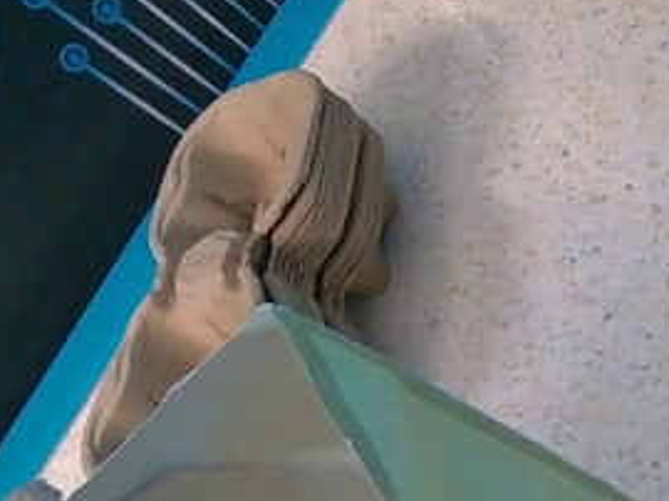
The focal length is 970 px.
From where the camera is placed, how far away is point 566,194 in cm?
46.0

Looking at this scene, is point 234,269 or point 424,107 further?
point 424,107

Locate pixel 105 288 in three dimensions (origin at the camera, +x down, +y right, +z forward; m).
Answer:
(0.028, -0.156, 0.710)

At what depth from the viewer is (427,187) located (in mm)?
526

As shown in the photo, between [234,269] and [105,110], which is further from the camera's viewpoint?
[105,110]

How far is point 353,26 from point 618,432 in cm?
34.6

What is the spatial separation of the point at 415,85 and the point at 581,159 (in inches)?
5.39

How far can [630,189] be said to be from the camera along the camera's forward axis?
1.430 feet

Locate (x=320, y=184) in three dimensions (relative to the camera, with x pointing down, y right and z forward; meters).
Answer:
(-0.029, -0.005, 0.451)

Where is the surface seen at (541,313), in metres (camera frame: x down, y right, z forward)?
(0.028, 0.095, 0.438)

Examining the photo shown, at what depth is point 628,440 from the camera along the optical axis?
38.0 centimetres

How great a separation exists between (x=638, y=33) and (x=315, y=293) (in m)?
0.205

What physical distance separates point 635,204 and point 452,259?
10.0 cm

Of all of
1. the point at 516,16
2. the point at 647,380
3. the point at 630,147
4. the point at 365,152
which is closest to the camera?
the point at 647,380

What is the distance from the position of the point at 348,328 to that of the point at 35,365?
1.071ft

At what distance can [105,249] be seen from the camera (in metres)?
0.707

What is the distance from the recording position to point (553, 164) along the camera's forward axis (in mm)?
474

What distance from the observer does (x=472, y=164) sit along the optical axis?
0.512m

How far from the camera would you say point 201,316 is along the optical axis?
1.494 ft

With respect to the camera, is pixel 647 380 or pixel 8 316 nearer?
pixel 647 380

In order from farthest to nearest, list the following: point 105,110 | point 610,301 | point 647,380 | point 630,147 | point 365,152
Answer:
point 105,110 → point 365,152 → point 630,147 → point 610,301 → point 647,380

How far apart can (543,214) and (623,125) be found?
5.7cm

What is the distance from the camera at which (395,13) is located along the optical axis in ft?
2.012
